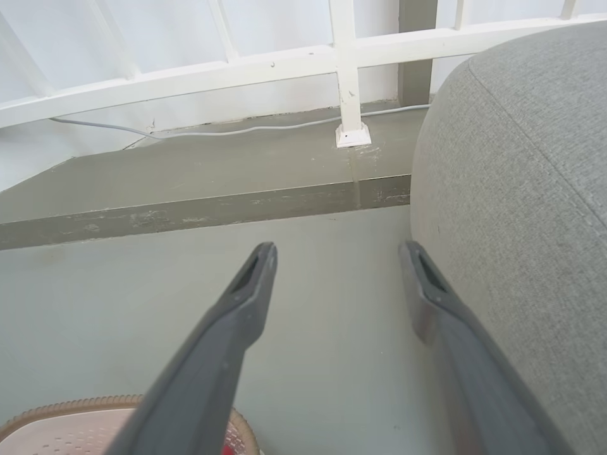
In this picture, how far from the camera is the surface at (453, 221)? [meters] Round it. 0.23 meters or so.
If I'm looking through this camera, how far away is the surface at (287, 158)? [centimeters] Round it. 66 centimeters from the camera.
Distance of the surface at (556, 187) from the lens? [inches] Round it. It's about 6 inches away.
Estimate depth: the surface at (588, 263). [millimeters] Looks like 125 millimeters.
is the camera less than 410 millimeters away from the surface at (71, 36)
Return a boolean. False
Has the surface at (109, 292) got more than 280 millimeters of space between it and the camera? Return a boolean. True
